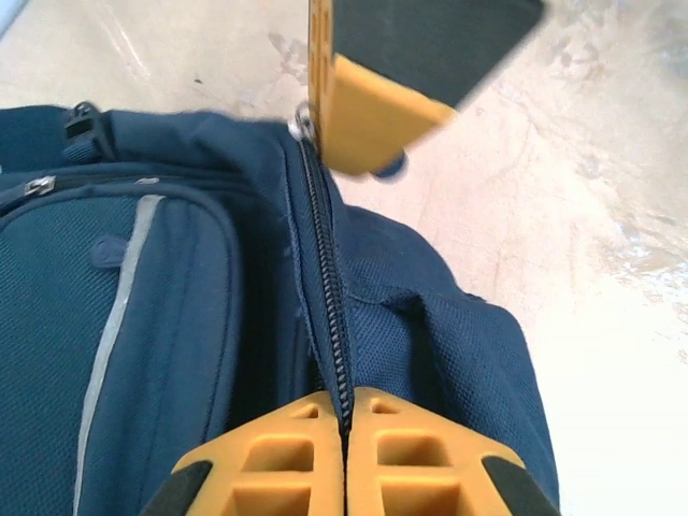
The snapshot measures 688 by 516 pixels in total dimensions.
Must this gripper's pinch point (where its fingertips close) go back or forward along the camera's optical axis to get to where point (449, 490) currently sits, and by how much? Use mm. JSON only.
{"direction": "back", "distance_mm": 35}

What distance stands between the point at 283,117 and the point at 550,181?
0.720 ft

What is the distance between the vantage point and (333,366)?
82 mm

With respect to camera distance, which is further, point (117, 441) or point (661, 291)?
point (661, 291)

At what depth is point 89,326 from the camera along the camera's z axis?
0.522 feet

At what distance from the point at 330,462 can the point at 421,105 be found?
0.09 meters

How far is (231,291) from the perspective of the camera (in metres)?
0.15

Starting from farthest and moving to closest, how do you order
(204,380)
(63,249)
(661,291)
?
(661,291) → (63,249) → (204,380)

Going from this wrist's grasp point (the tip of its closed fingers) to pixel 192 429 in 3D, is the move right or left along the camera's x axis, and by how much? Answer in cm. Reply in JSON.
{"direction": "left", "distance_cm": 4.8}

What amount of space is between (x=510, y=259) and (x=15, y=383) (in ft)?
0.87

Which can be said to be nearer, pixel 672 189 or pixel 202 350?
pixel 202 350

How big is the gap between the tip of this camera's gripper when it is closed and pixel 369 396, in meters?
0.01

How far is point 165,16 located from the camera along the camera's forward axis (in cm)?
45.3

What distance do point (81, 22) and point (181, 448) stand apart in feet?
1.72

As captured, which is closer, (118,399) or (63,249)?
(118,399)

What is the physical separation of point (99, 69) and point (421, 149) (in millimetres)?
340

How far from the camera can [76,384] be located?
0.15 m

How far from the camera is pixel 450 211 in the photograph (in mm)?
299

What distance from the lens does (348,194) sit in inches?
12.32

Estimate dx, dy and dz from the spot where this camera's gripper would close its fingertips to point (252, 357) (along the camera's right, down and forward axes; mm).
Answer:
(-32, 3, 58)

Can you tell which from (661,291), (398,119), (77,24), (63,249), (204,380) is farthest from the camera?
(77,24)

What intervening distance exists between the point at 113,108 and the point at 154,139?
24.1 cm

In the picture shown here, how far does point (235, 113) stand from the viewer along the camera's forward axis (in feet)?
1.21

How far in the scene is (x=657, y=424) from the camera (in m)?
0.22

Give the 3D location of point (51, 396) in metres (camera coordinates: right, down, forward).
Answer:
(-0.104, 0.051, 0.149)

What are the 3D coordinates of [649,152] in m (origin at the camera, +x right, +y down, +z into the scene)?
(0.228, -0.076, 0.305)

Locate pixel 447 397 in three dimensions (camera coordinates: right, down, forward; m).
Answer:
(0.027, 0.035, 0.104)
